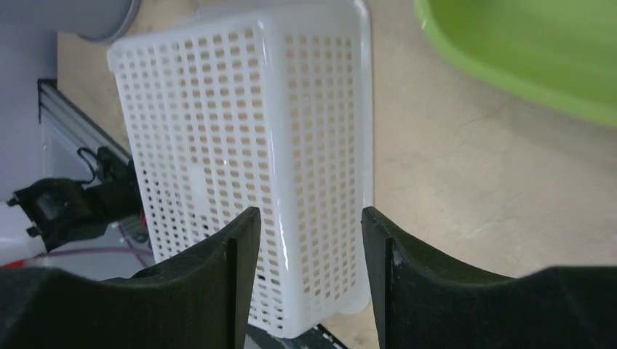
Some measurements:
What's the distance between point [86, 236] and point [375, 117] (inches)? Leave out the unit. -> 16.6
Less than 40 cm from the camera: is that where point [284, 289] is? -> Yes.
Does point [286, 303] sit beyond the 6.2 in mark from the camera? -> Yes.
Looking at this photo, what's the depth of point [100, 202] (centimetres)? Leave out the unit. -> 45.0
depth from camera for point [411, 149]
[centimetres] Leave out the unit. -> 28.7
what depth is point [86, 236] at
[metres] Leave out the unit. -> 0.431
